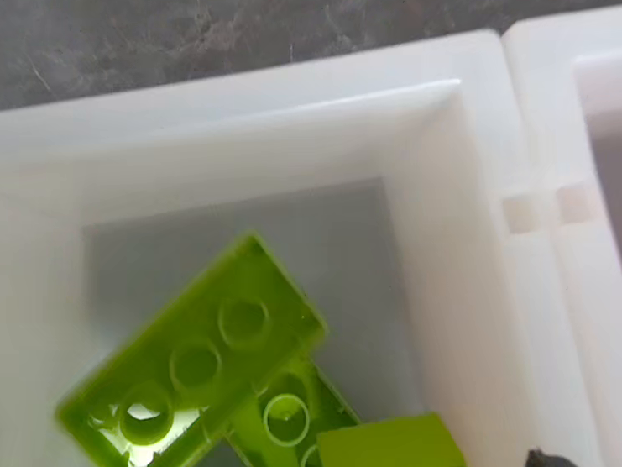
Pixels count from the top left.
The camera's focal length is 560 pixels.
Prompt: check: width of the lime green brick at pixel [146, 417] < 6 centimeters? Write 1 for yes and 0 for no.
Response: 1

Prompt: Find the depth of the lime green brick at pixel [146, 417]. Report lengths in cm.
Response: 13.3 centimeters.

